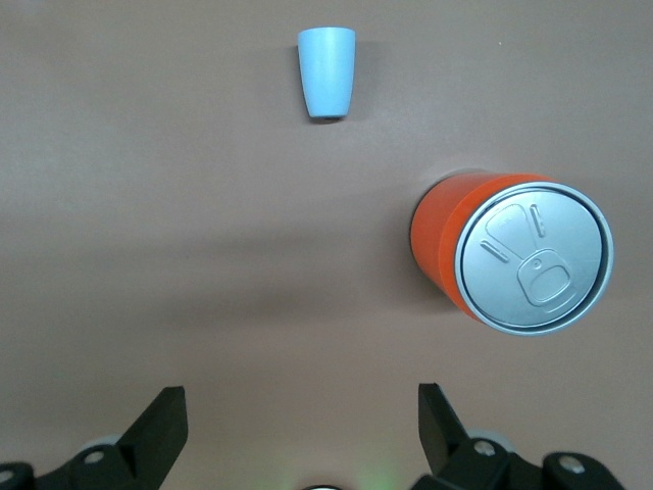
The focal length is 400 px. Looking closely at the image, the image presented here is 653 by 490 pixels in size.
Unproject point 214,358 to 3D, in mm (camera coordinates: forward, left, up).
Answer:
(657, 191, -187)

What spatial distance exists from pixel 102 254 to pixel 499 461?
2.196 feet

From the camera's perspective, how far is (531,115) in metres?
0.577

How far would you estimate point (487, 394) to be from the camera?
657mm

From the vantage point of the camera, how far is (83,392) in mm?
674

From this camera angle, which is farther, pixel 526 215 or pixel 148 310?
pixel 148 310

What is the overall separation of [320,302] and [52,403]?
50.3cm

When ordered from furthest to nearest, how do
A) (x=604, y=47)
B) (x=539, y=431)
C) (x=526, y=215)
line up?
1. (x=539, y=431)
2. (x=604, y=47)
3. (x=526, y=215)

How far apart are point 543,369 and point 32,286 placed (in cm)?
85.2

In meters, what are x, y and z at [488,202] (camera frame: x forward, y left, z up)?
(0.404, -0.164, 0.045)

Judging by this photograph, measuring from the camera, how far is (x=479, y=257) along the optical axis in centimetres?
41.3

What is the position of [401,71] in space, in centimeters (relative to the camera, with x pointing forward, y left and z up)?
(57.2, -10.5, 25.4)

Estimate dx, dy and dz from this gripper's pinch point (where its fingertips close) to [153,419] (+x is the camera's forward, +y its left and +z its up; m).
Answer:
(-0.039, 0.045, 0.005)

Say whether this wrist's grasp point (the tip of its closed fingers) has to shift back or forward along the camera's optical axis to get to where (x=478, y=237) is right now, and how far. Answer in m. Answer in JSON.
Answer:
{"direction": "forward", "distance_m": 0.247}

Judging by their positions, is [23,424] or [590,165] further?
[23,424]

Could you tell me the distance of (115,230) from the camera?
62.3 cm

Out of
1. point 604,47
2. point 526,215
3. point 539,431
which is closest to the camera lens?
point 526,215

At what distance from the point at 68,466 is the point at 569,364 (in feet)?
2.372

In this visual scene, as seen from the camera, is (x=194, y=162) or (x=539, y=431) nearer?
(x=194, y=162)

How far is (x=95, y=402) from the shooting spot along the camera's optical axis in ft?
2.221

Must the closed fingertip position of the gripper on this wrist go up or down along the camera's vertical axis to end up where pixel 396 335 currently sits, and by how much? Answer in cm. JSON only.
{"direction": "down", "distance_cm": 8.5}

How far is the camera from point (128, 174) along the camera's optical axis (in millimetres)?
607

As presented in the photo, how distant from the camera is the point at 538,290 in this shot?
1.369 feet

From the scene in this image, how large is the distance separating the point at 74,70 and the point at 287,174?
349mm

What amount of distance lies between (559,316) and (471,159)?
0.879 feet

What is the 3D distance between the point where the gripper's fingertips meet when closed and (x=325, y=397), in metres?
0.538

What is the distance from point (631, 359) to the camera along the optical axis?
0.639 metres
